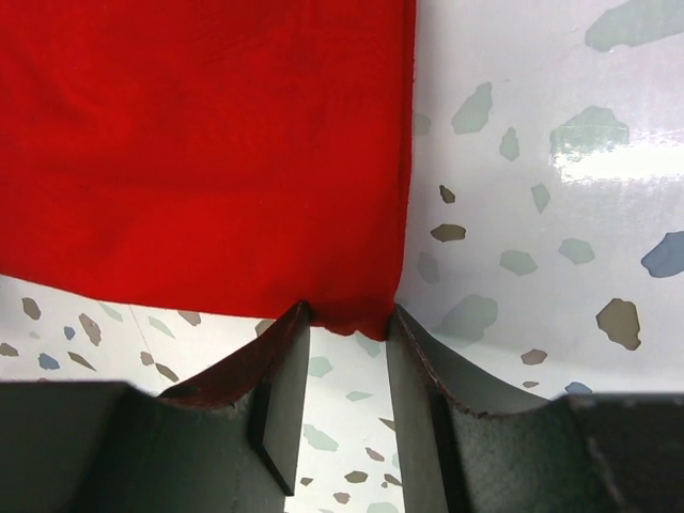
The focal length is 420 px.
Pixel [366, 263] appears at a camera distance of 0.14 metres.
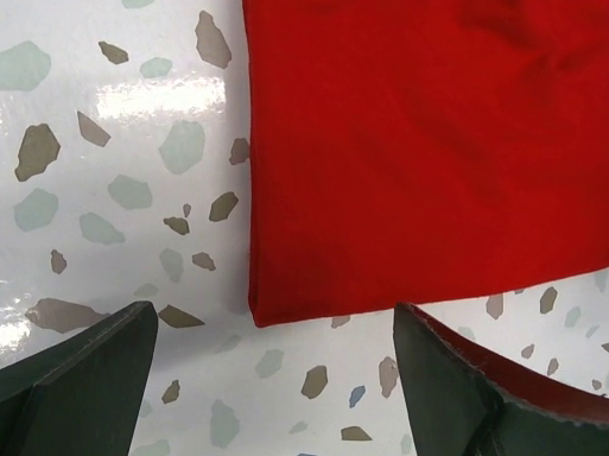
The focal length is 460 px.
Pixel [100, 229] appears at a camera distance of 0.17 metres.
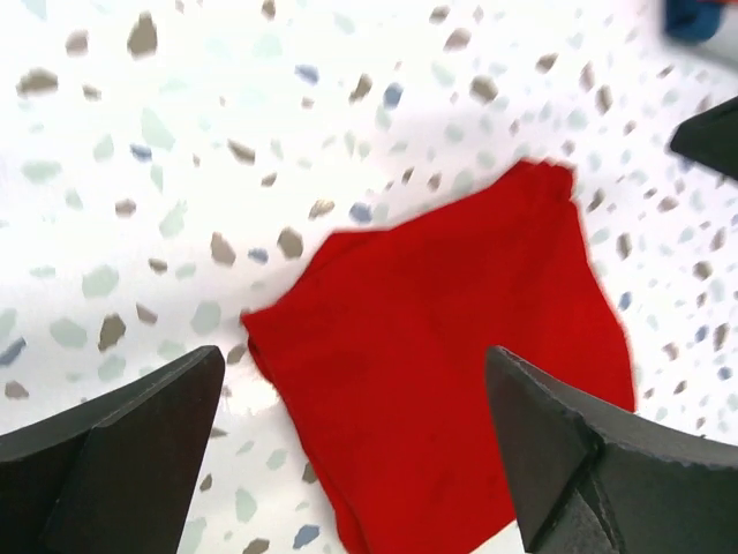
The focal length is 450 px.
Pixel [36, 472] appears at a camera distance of 0.07 metres.
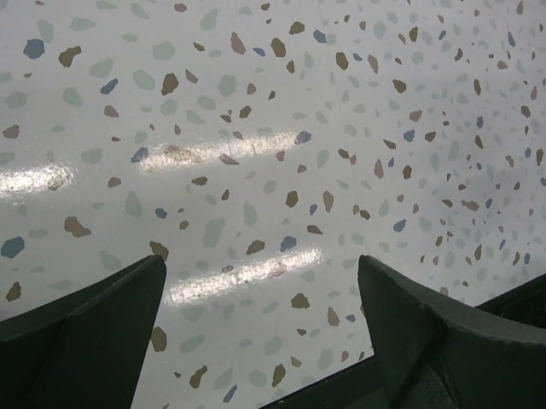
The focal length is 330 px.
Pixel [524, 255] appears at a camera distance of 0.44 metres.
